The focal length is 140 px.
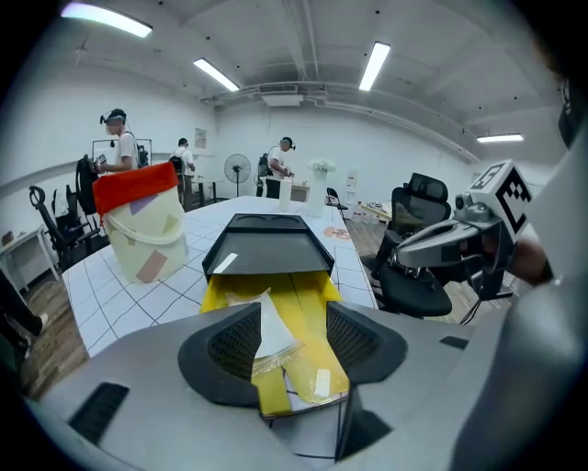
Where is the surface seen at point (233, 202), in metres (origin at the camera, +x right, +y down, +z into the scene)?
(-0.410, -0.214, 0.869)

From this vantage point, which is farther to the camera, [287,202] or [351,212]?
[351,212]

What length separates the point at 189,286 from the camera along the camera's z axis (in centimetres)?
22.2

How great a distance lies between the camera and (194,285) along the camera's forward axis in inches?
8.94

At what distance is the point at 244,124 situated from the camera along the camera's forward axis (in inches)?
131.47

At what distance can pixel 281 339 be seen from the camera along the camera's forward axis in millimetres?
152

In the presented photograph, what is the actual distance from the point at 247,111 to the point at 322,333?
5064 mm

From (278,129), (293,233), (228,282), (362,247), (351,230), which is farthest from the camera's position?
(278,129)

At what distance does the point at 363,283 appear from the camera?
0.931ft

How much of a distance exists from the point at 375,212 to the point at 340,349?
5.569 ft

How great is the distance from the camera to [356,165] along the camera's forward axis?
3.219 m

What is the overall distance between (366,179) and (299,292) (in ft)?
12.792

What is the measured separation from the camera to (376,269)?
2.830 ft

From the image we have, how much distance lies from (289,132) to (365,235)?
3272mm

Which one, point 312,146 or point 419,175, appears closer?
point 419,175

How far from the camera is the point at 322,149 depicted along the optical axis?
10.699ft

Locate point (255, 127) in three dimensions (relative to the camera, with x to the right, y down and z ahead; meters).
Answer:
(-1.132, -3.096, 3.330)

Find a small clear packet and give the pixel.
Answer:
[267, 335]
